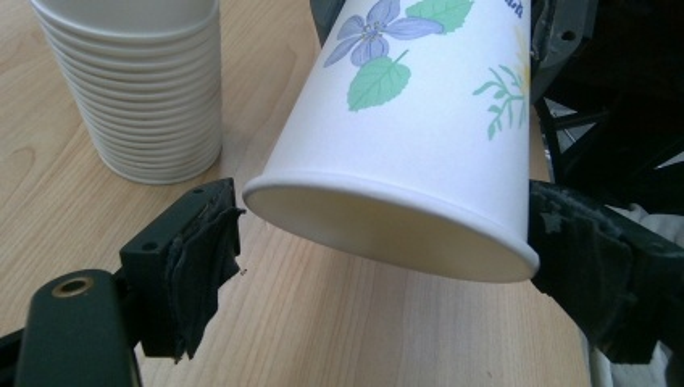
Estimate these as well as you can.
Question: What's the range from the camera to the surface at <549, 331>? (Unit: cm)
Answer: 21.4

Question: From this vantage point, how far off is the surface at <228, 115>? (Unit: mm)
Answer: 251

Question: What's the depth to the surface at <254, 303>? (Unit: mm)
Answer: 181

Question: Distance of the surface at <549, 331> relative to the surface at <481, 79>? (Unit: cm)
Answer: 20.4

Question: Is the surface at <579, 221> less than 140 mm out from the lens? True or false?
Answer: true

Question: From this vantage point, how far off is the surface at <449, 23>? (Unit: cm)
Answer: 7.7

